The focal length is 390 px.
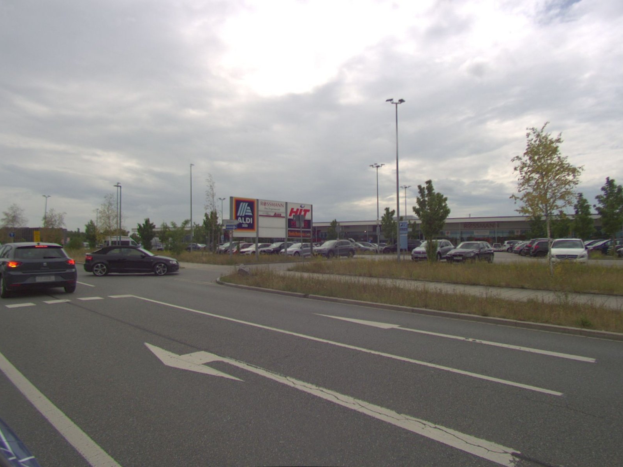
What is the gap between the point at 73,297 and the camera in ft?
33.4

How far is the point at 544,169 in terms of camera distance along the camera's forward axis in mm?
13933

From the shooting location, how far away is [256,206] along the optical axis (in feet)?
94.0

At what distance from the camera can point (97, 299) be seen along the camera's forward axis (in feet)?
32.5

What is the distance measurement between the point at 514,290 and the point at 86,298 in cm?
1251

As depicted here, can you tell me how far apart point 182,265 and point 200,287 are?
1395 centimetres

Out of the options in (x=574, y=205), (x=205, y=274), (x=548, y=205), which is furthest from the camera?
(x=205, y=274)

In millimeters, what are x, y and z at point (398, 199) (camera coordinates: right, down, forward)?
(5674, -2144, 25448)

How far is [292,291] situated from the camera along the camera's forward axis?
1208 centimetres

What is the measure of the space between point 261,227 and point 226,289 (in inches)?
622

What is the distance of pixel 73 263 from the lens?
10888 millimetres

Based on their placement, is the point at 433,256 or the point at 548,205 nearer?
the point at 548,205

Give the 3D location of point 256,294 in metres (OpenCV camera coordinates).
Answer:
(-1.72, 1.83, 11.93)

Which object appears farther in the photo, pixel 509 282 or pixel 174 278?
pixel 174 278

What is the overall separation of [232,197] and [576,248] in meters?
20.7

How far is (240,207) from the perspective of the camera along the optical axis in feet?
90.5

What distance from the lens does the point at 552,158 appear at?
43.4 feet

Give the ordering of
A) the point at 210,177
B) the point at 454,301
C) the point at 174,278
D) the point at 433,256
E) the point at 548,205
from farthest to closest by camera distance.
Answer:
the point at 210,177 → the point at 433,256 → the point at 174,278 → the point at 548,205 → the point at 454,301

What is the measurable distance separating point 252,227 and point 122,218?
84.3 feet

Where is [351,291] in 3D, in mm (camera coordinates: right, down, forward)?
(1083, 1570, 10797)

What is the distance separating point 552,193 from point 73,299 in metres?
14.9

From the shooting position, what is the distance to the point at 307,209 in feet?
106

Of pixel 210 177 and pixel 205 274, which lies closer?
pixel 205 274
